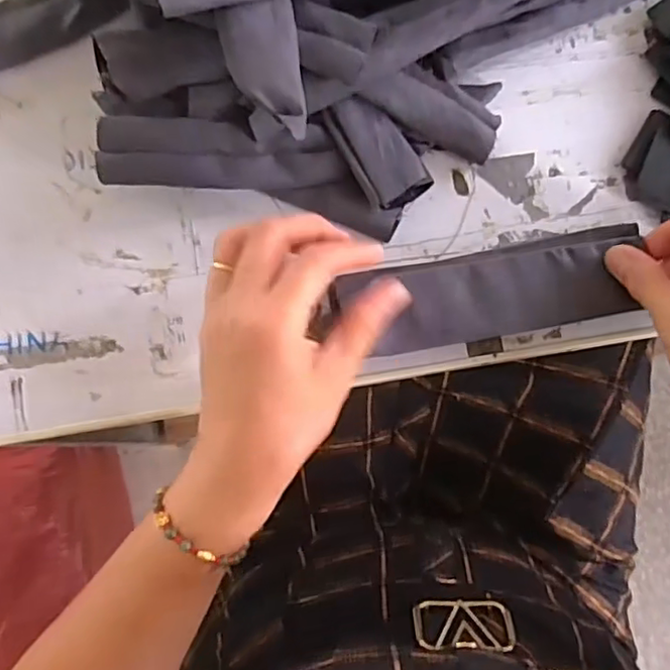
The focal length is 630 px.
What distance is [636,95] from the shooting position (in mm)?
393

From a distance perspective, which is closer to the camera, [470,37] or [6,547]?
[470,37]

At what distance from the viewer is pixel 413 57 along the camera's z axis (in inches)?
14.29

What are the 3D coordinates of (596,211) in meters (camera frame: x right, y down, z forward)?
(0.167, -0.078, 0.386)

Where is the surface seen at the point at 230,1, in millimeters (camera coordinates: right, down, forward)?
(-47, -160, 321)

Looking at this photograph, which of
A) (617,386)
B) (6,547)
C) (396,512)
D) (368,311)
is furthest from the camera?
(6,547)

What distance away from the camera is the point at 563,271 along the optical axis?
14.03 inches

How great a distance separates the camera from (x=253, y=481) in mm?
306

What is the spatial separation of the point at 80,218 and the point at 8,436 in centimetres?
13.2

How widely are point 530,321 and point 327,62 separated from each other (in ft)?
0.584

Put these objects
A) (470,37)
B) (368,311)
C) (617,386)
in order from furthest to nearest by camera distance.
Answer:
1. (617,386)
2. (470,37)
3. (368,311)

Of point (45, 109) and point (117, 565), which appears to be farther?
point (45, 109)

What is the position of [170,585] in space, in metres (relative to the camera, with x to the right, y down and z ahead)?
(-0.085, 0.133, 0.345)

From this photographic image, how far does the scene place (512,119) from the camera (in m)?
0.398

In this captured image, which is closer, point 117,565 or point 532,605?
point 117,565

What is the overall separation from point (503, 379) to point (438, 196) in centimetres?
16.9

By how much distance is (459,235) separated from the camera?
1.270 feet

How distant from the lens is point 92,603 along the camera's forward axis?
1.092ft

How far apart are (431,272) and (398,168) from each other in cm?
6.6

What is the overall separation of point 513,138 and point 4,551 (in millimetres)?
825

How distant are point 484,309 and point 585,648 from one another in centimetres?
22.7

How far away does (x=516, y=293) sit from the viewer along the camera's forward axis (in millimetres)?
354

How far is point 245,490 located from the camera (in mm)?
306
